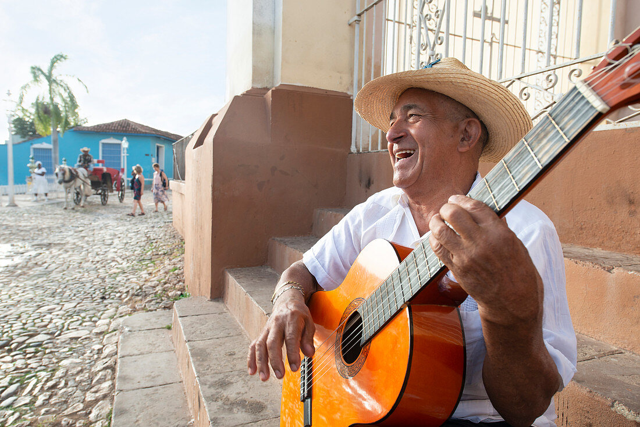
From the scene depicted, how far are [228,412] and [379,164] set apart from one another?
2267mm

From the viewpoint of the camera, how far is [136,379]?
2.77 m

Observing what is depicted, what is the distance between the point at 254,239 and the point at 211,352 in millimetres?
1281

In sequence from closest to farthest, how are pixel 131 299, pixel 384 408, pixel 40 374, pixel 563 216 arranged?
pixel 384 408 → pixel 563 216 → pixel 40 374 → pixel 131 299

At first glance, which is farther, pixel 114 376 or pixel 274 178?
pixel 274 178

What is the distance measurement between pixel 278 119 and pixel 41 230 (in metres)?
8.79

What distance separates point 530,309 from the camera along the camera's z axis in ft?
3.10

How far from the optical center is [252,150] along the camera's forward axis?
12.1 feet

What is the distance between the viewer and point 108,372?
3.11 m

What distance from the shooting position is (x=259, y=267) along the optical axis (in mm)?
3760

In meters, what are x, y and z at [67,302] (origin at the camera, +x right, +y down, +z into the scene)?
(-2.95, 1.04, 4.71)

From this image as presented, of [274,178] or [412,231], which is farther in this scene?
[274,178]

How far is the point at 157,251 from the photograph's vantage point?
295 inches

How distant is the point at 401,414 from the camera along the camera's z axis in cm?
104

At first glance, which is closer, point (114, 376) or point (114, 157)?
point (114, 376)

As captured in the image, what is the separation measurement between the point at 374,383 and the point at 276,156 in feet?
9.49

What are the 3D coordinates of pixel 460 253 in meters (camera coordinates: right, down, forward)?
(0.31, 0.09, 0.89)

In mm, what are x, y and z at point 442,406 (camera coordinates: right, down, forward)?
(314, 495, 1034)

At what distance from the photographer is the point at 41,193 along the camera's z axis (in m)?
17.5

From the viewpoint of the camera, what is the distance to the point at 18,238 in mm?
8578

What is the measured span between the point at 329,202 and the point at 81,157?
639 inches

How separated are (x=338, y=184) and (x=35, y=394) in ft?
9.61

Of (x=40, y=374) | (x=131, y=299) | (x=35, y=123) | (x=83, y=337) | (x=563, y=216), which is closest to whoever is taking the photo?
(x=563, y=216)
